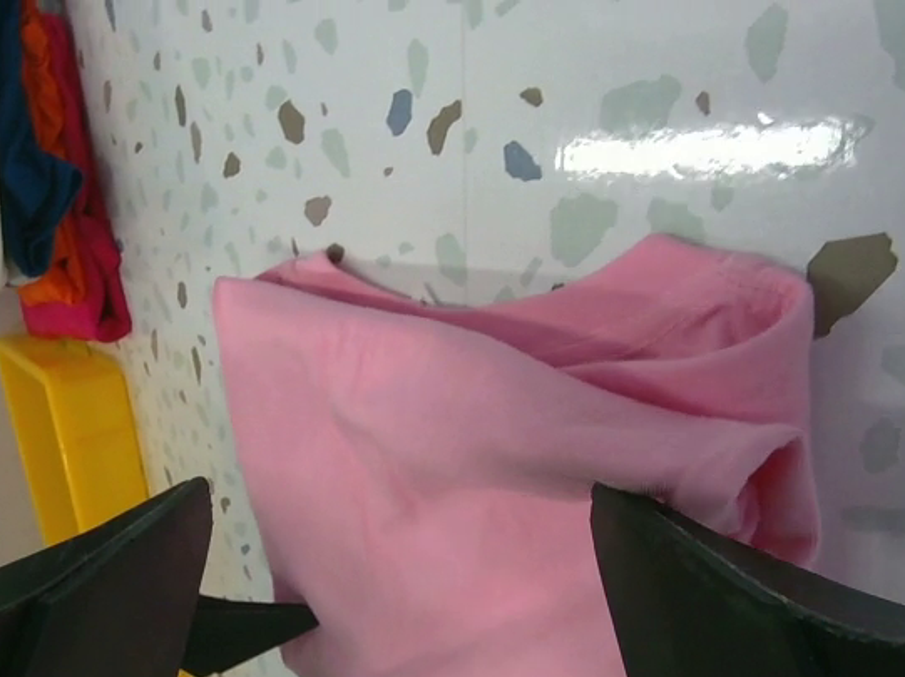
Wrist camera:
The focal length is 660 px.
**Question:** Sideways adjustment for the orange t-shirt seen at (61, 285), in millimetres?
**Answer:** From here, 249 mm left.

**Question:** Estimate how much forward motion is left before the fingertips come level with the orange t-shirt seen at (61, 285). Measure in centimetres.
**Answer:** Still 29.1 cm.

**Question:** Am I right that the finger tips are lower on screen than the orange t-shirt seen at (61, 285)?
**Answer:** Yes.

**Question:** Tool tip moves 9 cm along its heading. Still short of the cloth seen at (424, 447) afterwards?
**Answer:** No

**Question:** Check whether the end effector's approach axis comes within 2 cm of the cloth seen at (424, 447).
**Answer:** No

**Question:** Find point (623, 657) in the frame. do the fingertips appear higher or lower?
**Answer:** In the frame, the fingertips appear higher than point (623, 657).

